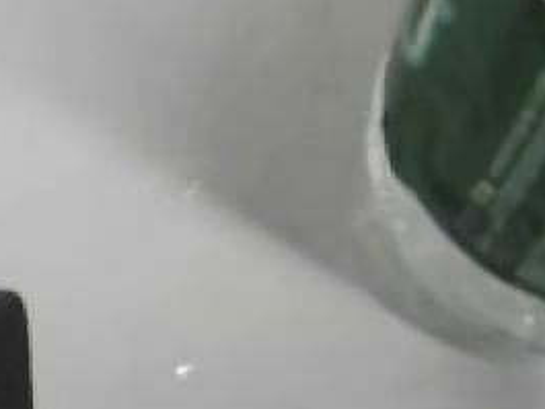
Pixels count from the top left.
i need the depth for pixel (194, 114)
Answer in inches. A rough figure will do. Format: JSON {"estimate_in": 7}
the depth at pixel (122, 387)? Answer in inches. A rough figure will do. Format: JSON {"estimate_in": 6}
Depth to pixel (60, 375), please. Answer in inches. A rough figure will do. Format: JSON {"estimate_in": 6}
Work out how far pixel (11, 229) is from the camera's viewpoint. Answer in inches. A rough figure will do. Format: JSON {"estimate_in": 6}
Tell me the distance from the viewpoint to pixel (533, 370). Answer in inches. A rough figure will do. Format: JSON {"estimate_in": 6}
